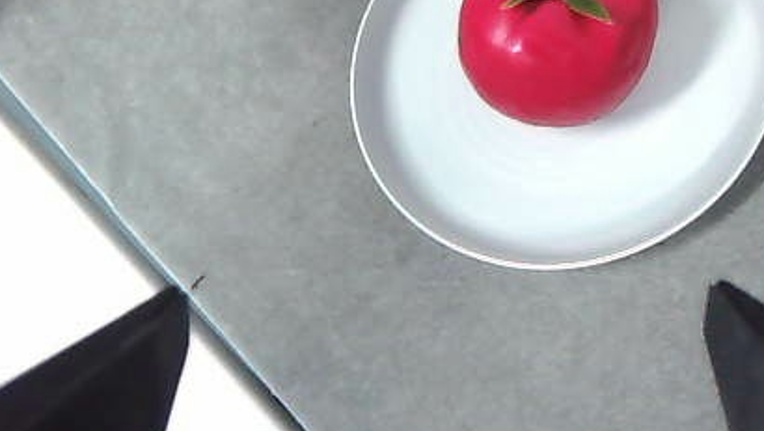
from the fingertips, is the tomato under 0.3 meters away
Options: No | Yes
Yes

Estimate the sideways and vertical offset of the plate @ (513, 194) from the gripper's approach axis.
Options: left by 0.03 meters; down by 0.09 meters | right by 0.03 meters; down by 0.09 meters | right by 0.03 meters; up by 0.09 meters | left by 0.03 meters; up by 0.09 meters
right by 0.03 meters; down by 0.09 meters

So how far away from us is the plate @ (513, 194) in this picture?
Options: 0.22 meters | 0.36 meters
0.36 meters

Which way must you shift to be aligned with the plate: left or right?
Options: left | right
right

